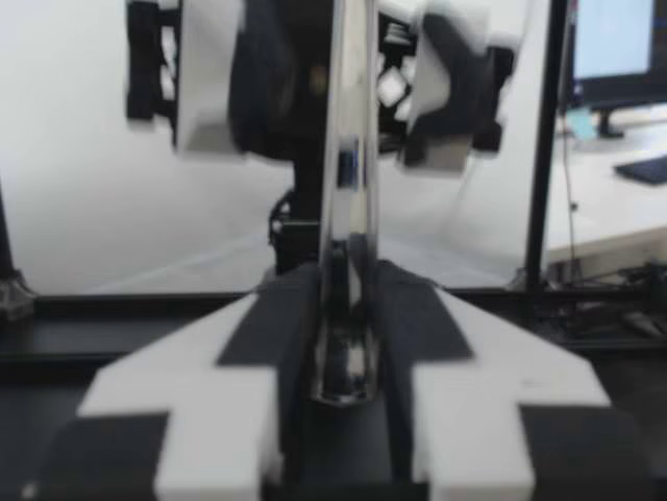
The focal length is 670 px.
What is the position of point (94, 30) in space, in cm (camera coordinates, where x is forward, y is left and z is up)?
(88.8, 34.7, 29.0)

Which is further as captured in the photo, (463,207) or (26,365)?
(463,207)

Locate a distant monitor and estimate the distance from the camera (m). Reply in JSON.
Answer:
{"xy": [622, 47], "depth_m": 1.693}

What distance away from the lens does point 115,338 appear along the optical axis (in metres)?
0.844

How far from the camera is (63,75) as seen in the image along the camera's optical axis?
2.930ft

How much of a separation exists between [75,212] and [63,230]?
0.032 metres

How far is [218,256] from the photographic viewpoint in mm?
1075

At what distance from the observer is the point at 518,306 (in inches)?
36.33

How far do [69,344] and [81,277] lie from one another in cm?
18.9

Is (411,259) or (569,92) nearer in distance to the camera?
(411,259)

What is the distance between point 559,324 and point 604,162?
3.095 ft

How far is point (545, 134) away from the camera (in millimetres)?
875

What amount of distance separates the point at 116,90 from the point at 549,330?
2.203 ft

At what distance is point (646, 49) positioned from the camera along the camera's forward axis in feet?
5.670

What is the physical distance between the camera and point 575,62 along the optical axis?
5.412ft

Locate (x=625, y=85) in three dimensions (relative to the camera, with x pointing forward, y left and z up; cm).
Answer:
(173.3, -70.9, 42.3)

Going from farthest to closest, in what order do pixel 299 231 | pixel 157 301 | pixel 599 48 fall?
1. pixel 599 48
2. pixel 157 301
3. pixel 299 231

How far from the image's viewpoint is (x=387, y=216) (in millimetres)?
1080
